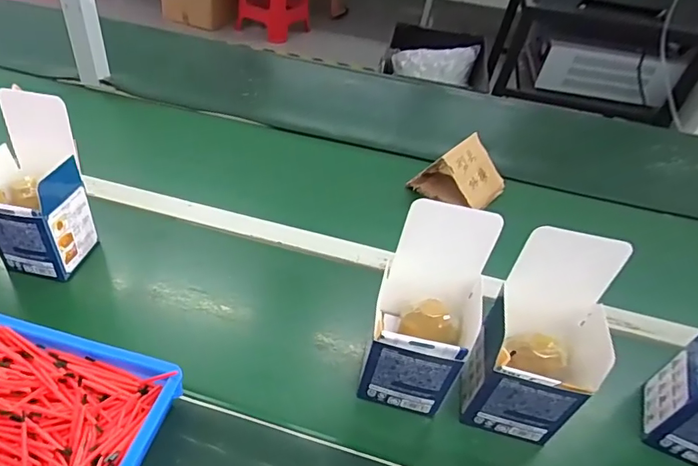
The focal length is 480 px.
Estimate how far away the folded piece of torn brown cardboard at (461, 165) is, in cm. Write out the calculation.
Edges: (407, 187), (478, 135)
Real span: about 13.2 cm
Span in pixels = sqrt((478 - 407)^2 + (187 - 135)^2) = 88 px
Distance = focal length * real span / span in pixels = 480 * 13.2 / 88 = 72.0 cm
